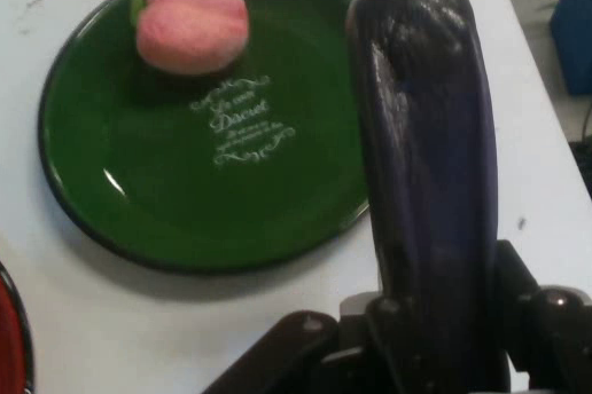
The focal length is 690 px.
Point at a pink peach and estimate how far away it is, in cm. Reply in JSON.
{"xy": [192, 16], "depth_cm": 41.8}
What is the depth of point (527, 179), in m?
0.423
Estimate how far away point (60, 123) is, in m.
0.413
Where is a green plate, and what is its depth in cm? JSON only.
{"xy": [199, 201], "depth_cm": 40.8}
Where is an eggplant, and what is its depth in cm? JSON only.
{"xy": [426, 154], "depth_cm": 17.4}
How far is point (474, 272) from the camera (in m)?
0.172
